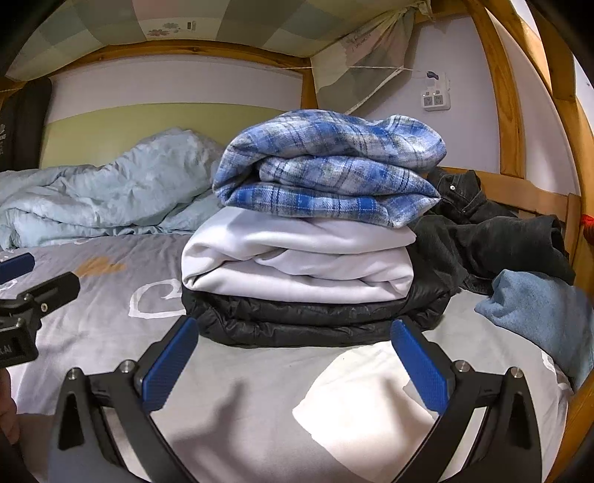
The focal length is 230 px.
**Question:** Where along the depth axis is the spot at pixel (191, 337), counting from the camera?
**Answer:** Along the camera's viewing axis, the spot at pixel (191, 337) is 9.0 centimeters out.

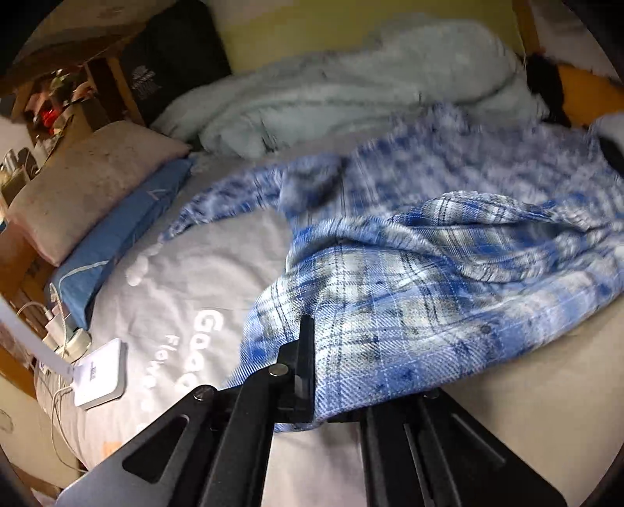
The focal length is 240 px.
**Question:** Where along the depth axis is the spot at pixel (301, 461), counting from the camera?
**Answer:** Along the camera's viewing axis, the spot at pixel (301, 461) is 12.0 centimeters out.

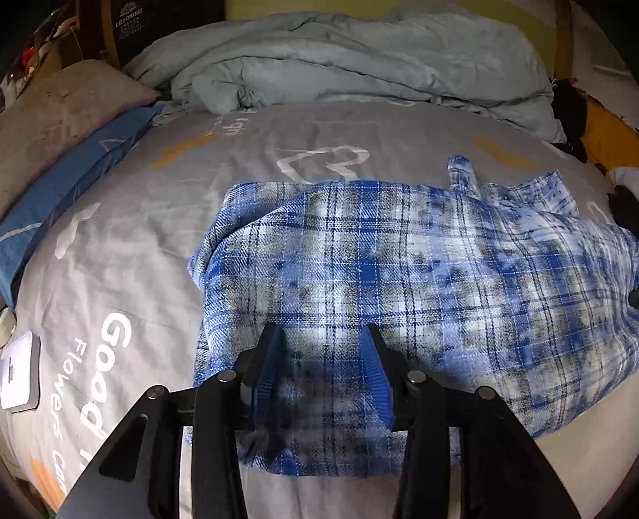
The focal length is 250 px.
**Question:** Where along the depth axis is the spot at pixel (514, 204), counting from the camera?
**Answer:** Along the camera's viewing axis, the spot at pixel (514, 204) is 18.0 centimeters out.

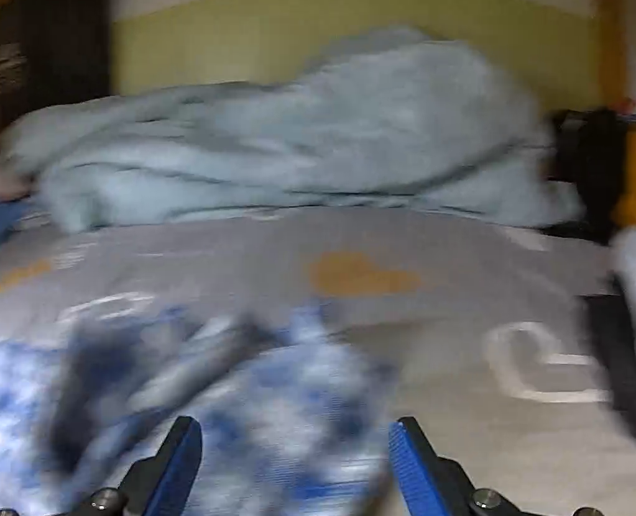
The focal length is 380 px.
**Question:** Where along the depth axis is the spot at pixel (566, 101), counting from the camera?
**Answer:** Along the camera's viewing axis, the spot at pixel (566, 101) is 85.3 centimeters out.

